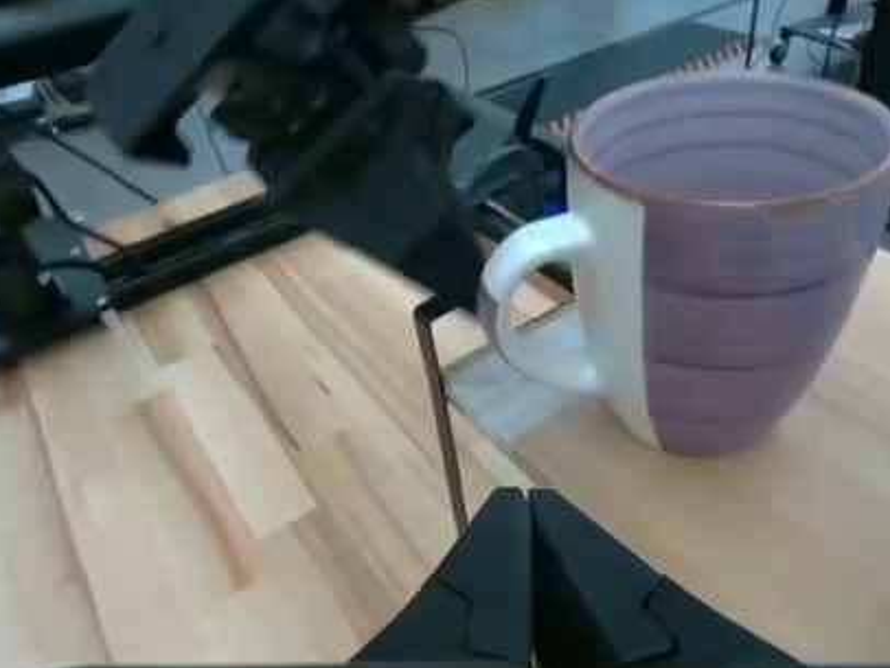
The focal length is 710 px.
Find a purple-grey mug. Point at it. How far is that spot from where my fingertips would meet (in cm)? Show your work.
Where the fingertips would meet: at (537, 515), depth ~ 10.9 cm
Purple-grey mug: at (737, 259), depth ~ 17.6 cm
Forward = object depth - fingertip depth = 17.6 - 10.9 = 6.7 cm
Right of the fingertips ~ 5.6 cm
Down from the fingertips ~ -5.2 cm
Straight-line distance = sqrt(forward**2 + right**2 + down**2) = sqrt(6.7**2 + 5.6**2 + (-5.2)**2) = 10.2 cm
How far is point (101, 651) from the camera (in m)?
0.38
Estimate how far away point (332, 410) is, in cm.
49.9
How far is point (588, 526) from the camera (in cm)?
9.0
